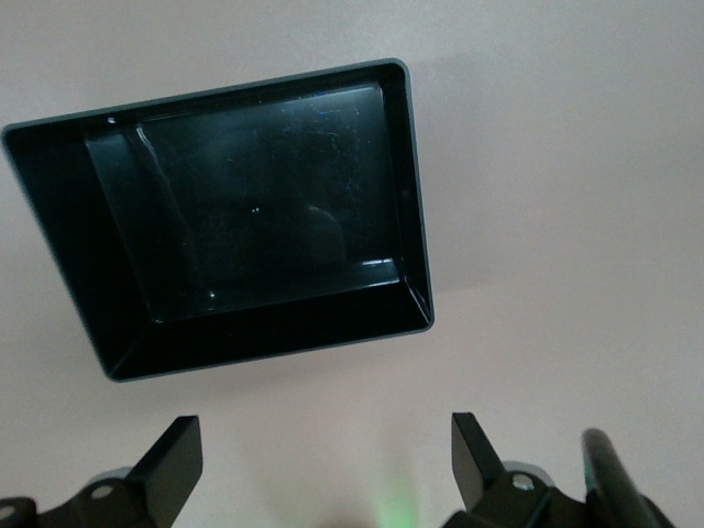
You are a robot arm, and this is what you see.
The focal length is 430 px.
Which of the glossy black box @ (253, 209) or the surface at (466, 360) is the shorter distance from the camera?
The glossy black box @ (253, 209).
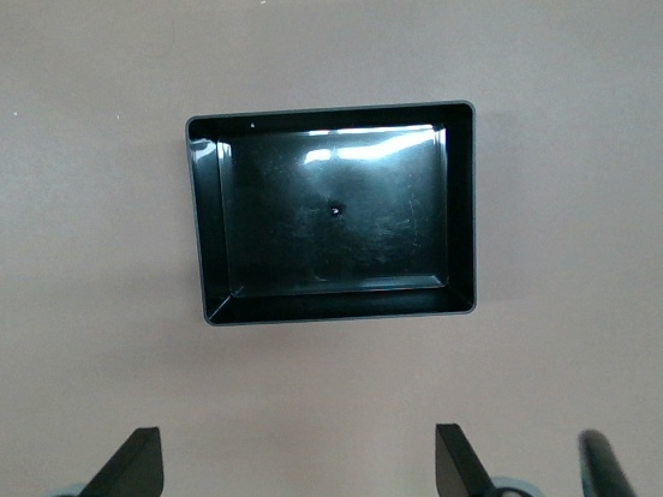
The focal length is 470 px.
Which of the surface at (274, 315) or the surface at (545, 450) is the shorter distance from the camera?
The surface at (274, 315).
